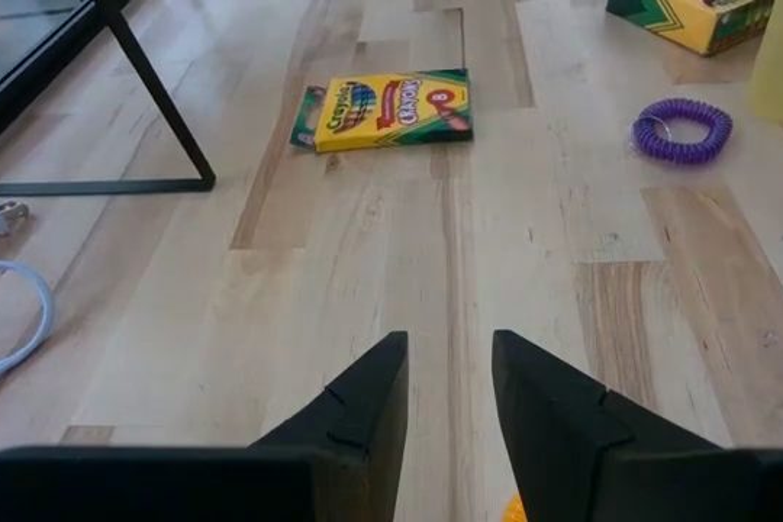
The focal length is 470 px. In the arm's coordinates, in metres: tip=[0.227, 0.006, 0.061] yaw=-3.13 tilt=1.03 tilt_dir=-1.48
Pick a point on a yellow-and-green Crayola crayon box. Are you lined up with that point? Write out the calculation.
Yellow-and-green Crayola crayon box: at (386, 109)
Spot straight below the gripper: (467, 453)
Gap right in the image ≈ -0.037 m
Gap up in the image ≈ 0.211 m
Image right, in the arm's axes = (cos(yaw), sin(yaw)) = (cos(-3.13), sin(-3.13)) = (-1.000, -0.012)
Image up, in the arm's axes = (-sin(yaw), cos(yaw)) = (0.012, -1.000)
Move = gap right · image right + gap up · image up = -0.037 · (-1.000, -0.012) + 0.211 · (0.012, -1.000) = (0.040, -0.211) m
New position = tip + move = (0.227, 0.006) + (0.040, -0.211) = (0.267, -0.205) m
Length of the move = √(0.040² + (-0.211)²) = 0.215 m
Lined up (within 0.02 m)? 0.215 ≥ 0.02, so no
